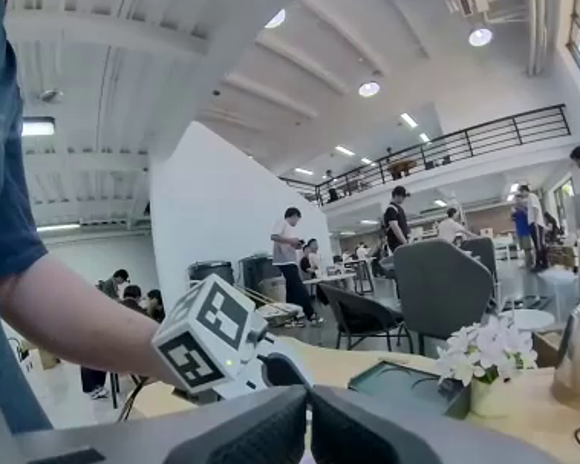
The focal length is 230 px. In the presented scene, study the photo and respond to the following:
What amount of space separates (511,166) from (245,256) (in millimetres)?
5475

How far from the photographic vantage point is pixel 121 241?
14.139ft

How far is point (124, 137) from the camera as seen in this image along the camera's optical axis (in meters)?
2.396

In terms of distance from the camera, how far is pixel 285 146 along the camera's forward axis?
20.859ft

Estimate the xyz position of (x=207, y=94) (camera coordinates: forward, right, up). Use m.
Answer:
(1.866, -0.713, 1.201)

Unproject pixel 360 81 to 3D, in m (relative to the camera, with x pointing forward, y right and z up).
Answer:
(5.058, 1.605, 3.646)

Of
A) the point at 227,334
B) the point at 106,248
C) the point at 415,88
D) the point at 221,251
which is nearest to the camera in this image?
the point at 227,334

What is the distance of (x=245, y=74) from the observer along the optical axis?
14.197 ft

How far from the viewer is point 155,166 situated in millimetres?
2649

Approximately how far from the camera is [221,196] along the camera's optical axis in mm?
3515

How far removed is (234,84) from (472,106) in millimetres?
5002

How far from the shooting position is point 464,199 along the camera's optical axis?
4.890m

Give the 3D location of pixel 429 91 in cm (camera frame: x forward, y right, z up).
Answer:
(457.3, 312.7, 340.2)

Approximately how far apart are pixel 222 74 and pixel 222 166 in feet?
6.787

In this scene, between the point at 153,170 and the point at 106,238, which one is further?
the point at 106,238

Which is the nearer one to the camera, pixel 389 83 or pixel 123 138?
pixel 123 138

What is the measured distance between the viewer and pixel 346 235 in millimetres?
6552

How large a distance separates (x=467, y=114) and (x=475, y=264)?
5.520 m

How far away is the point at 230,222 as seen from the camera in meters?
3.555

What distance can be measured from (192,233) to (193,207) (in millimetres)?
362

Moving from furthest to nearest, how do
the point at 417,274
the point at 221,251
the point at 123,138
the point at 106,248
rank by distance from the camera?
1. the point at 106,248
2. the point at 221,251
3. the point at 123,138
4. the point at 417,274

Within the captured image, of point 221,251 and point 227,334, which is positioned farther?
point 221,251

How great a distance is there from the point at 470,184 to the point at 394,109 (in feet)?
8.333
